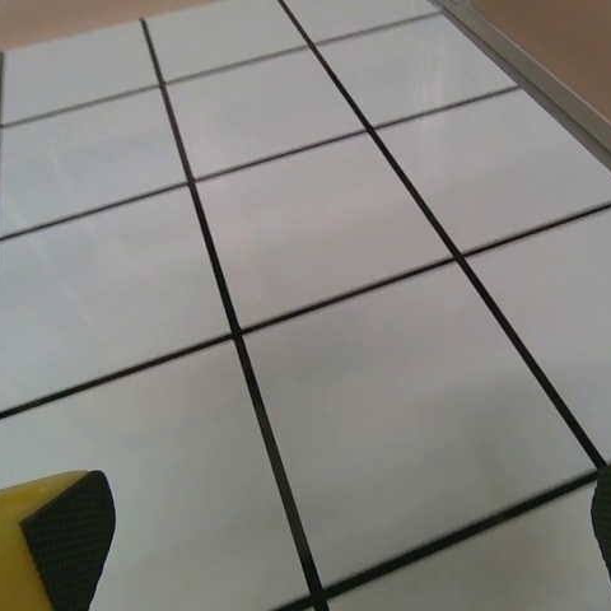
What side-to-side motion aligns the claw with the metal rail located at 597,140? 5.2 in to the right
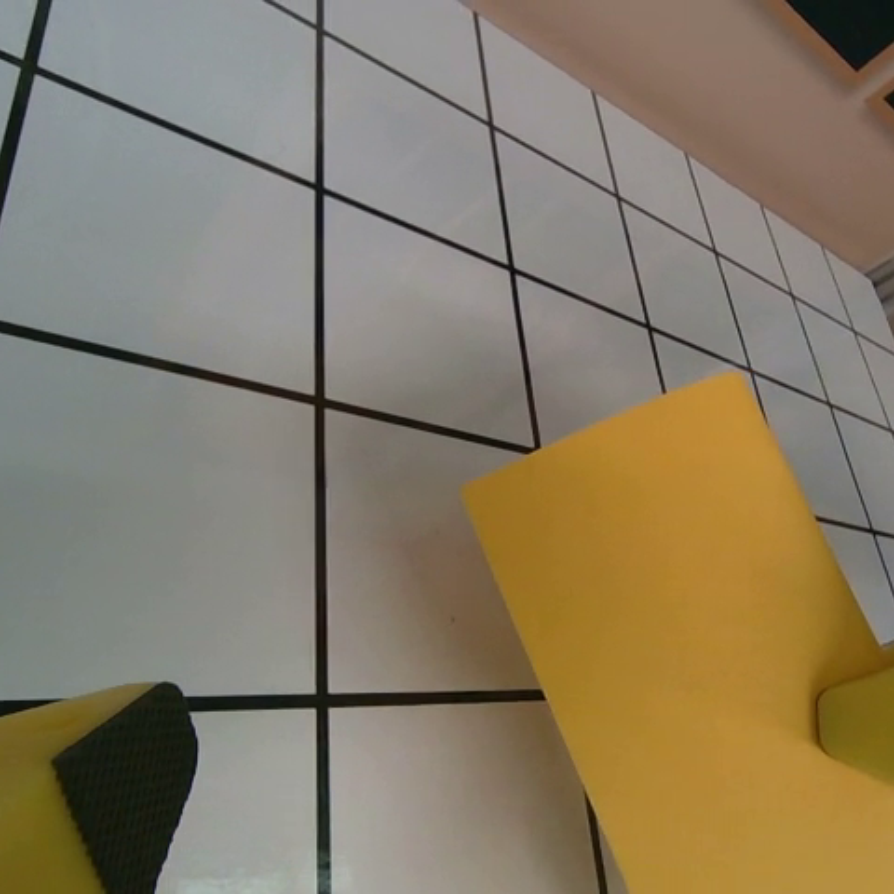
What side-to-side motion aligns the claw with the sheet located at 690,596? 1.5 in to the right
